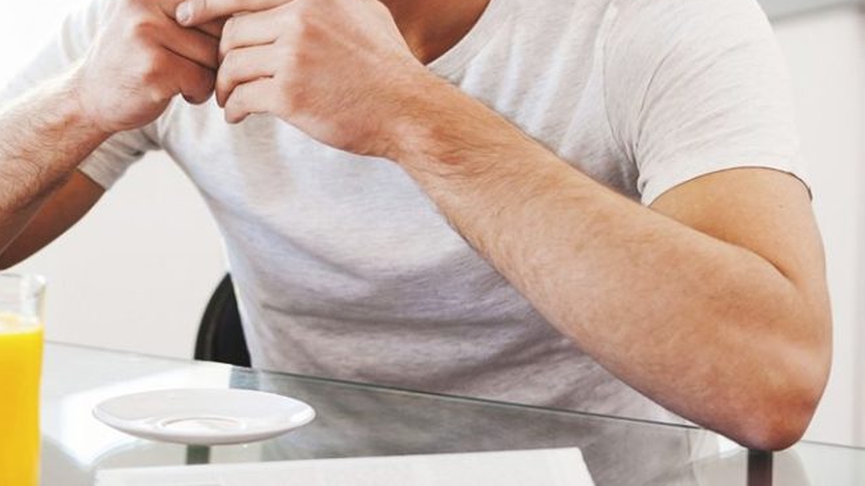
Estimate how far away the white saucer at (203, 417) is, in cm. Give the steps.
Edges: (92, 414), (315, 414)
Actual span ~ 12.9 cm
Apparent span = 315 - 92 = 223 px
Focal length ~ 3800 px
Depth = focal length * actual span / apparent span = 3800 * 12.9 / 223 = 219.8 cm
